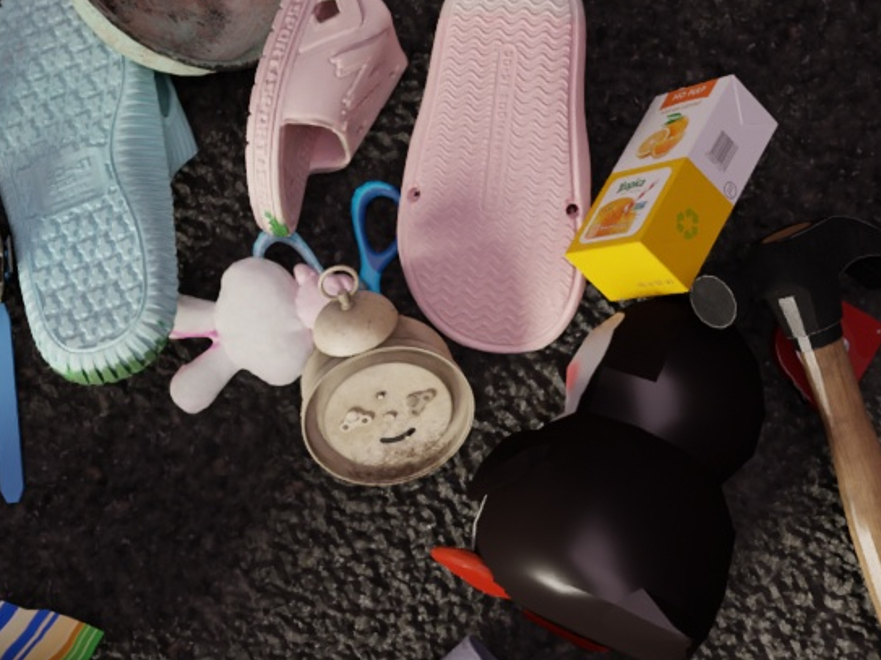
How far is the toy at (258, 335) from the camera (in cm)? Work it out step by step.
Edges: (170, 335), (312, 335)
Physical span: about 8.1 cm
Span in pixels = 312 - 170 = 142 px
Focal length: about 1490 px
Depth = focal length * physical span / span in pixels = 1490 * 8.1 / 142 = 85.0 cm
